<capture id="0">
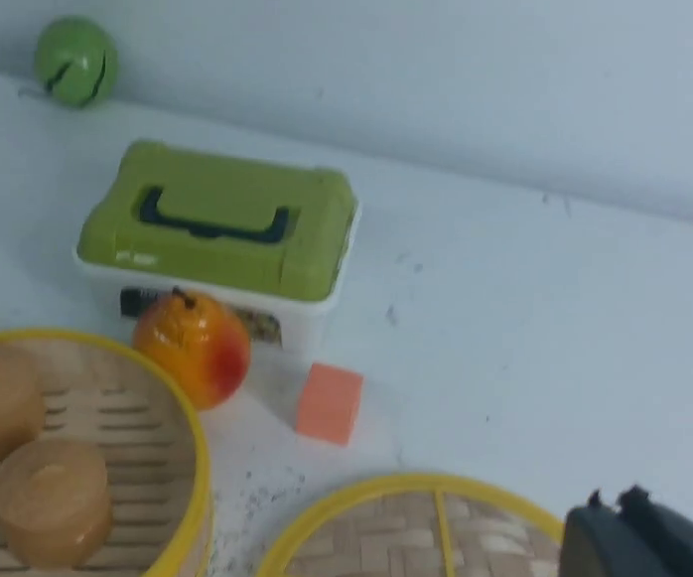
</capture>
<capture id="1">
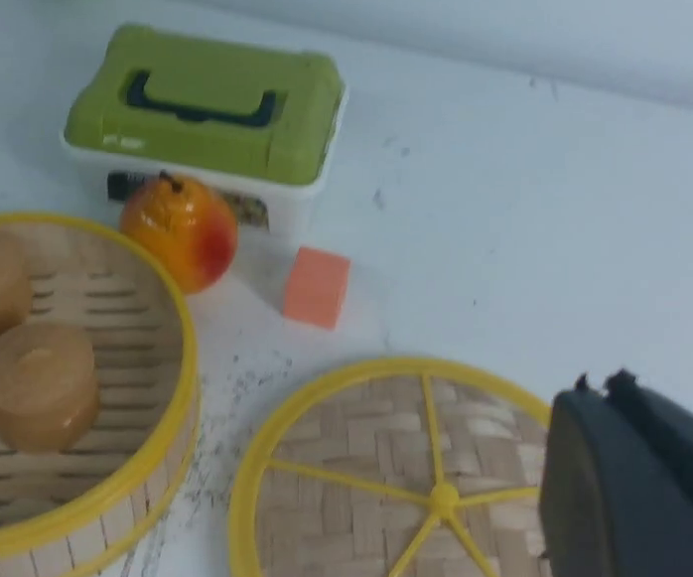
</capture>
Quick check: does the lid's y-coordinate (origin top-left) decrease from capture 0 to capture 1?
yes

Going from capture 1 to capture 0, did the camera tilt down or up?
up

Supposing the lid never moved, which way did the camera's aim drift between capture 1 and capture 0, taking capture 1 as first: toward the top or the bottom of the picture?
the top

